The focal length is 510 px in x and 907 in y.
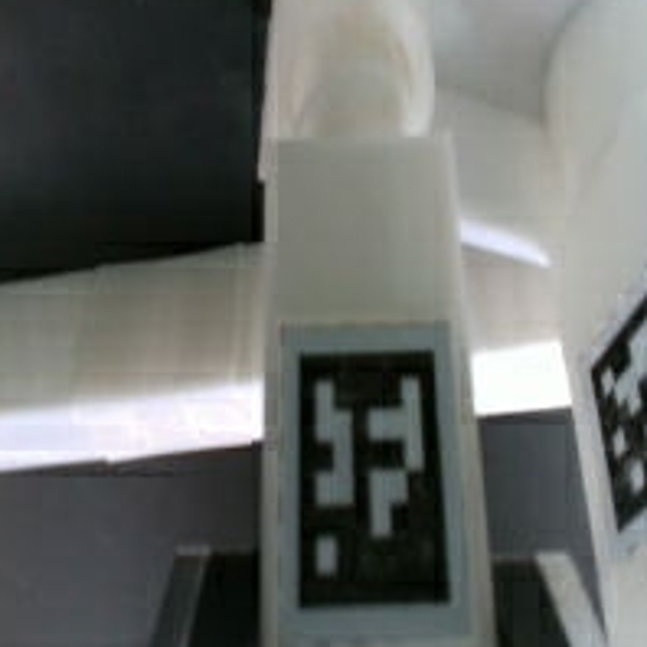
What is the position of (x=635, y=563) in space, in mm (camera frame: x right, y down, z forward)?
(54, 23, 88)

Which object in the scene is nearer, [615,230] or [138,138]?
[615,230]

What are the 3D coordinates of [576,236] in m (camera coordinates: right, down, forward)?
(0.055, -0.011, 0.111)

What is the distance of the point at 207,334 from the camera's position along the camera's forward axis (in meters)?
0.155

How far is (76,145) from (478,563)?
13.1 centimetres

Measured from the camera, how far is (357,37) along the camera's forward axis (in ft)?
0.308

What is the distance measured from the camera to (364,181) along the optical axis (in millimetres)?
71

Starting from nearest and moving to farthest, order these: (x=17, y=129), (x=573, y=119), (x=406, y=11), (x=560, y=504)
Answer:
(x=406, y=11) → (x=573, y=119) → (x=17, y=129) → (x=560, y=504)

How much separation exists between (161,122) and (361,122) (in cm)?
7.5

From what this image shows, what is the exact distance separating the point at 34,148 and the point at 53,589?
22.1cm

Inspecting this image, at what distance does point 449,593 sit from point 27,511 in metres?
0.262

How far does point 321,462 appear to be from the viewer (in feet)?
0.214

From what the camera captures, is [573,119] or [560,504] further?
[560,504]

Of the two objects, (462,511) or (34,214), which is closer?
(462,511)

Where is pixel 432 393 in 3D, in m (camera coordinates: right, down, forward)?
(0.014, 0.005, 0.066)

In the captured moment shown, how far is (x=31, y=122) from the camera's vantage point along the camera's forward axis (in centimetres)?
14.5

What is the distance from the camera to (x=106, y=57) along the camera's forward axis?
134 mm

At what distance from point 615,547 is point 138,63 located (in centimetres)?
12.5

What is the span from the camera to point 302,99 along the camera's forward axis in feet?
0.309

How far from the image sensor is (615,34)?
11.1 cm

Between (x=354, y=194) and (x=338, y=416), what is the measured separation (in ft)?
0.058

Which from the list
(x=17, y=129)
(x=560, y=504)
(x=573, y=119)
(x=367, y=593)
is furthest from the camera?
(x=560, y=504)

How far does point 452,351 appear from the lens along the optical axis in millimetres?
67
